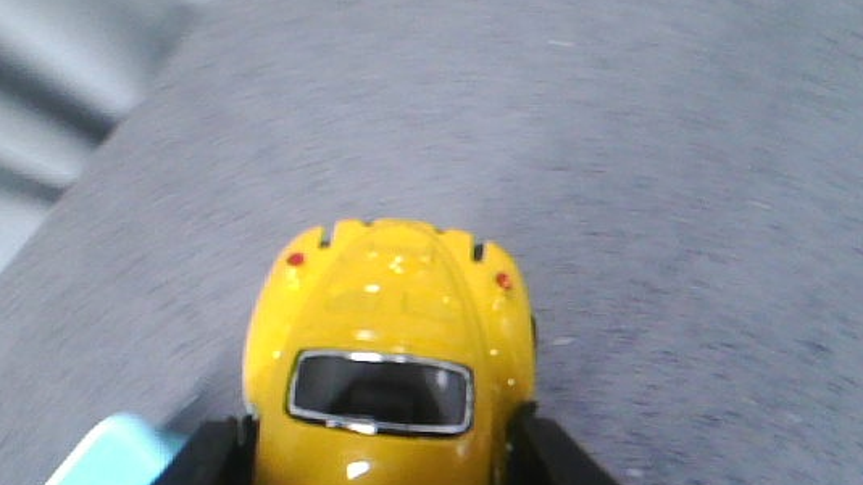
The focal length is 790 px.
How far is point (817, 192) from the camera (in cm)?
32.7
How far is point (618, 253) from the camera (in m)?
0.350
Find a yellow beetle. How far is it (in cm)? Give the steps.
Pixel: (391, 366)
Edge pixels: (256, 462), (502, 471)
Size in pixels = √((502 − 256)² + (471 − 462)²) = 246 px
Real size ≈ 3.6 cm
Distance from the camera = focal length × real size / size in pixels = 790 × 3.6 / 246 = 11.6 cm
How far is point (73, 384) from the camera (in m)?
0.441
